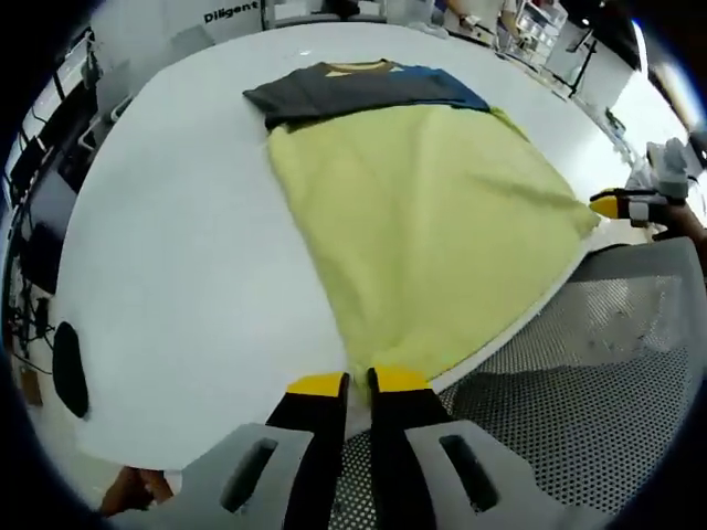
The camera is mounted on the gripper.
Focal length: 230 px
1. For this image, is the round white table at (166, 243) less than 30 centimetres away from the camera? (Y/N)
Y
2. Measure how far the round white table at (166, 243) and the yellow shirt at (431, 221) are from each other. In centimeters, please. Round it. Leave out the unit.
22
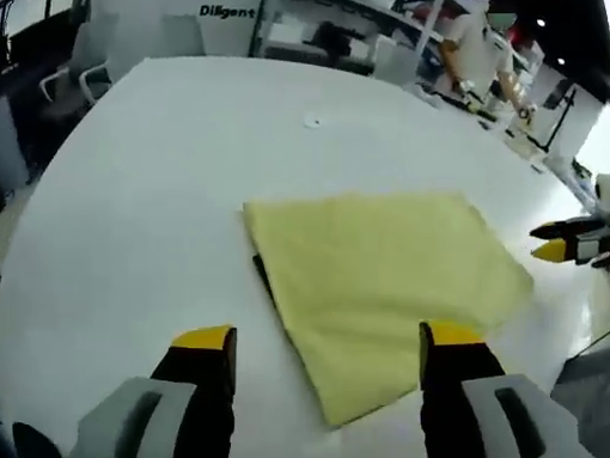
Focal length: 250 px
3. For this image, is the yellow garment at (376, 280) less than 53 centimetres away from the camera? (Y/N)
Y
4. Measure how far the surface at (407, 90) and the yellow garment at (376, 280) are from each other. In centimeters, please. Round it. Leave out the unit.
115
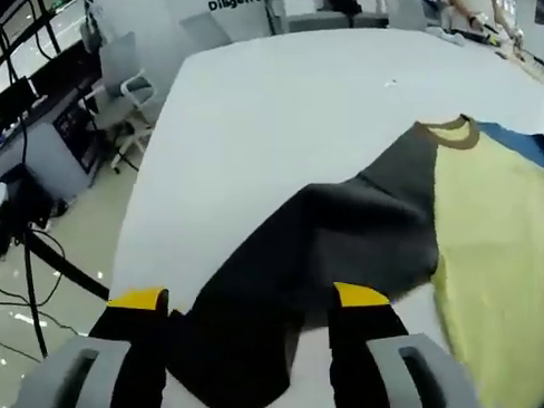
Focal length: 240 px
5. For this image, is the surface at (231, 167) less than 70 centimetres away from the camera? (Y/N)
Y
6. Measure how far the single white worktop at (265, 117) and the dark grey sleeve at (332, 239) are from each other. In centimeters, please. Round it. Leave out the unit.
23
